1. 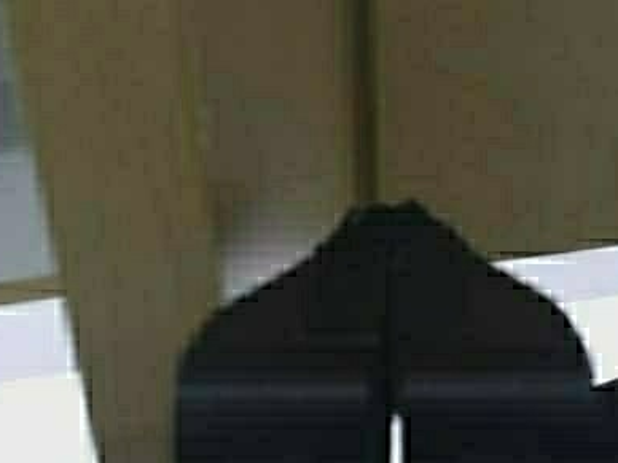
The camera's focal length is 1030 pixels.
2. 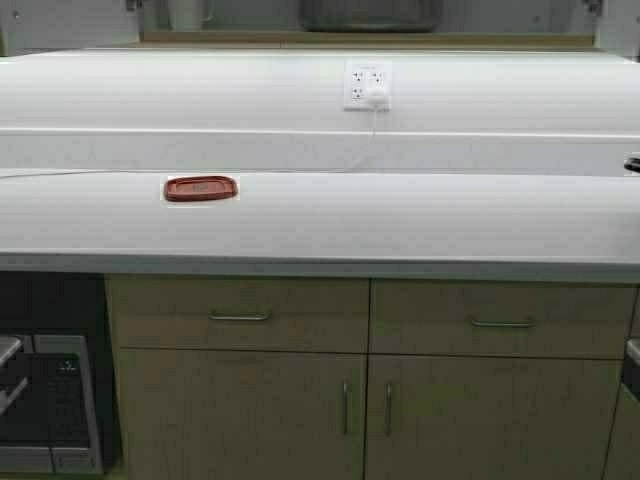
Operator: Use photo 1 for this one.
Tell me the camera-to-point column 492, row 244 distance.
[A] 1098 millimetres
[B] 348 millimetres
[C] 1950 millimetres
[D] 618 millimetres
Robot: D
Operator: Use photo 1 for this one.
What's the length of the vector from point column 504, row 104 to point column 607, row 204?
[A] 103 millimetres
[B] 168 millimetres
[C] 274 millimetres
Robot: A
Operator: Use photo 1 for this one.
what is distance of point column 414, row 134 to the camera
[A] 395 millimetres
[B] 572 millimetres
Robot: B
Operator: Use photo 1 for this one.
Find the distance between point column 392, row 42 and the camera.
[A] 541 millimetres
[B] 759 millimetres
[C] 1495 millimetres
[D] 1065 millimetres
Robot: A
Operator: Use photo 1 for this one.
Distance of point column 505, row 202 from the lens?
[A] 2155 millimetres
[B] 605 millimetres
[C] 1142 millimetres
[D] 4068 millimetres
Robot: B
